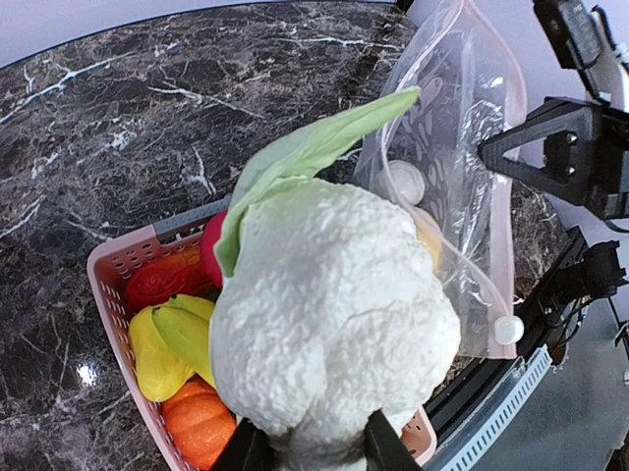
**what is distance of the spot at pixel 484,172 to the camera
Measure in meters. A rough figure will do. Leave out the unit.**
0.20

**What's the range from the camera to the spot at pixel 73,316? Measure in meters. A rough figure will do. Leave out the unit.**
0.28

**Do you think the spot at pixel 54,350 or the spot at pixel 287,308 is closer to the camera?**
spot at pixel 287,308

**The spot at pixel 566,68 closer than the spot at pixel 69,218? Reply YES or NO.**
YES

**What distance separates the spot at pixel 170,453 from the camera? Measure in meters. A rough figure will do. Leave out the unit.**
0.20

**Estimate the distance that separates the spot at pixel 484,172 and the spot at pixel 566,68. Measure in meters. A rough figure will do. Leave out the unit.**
0.10

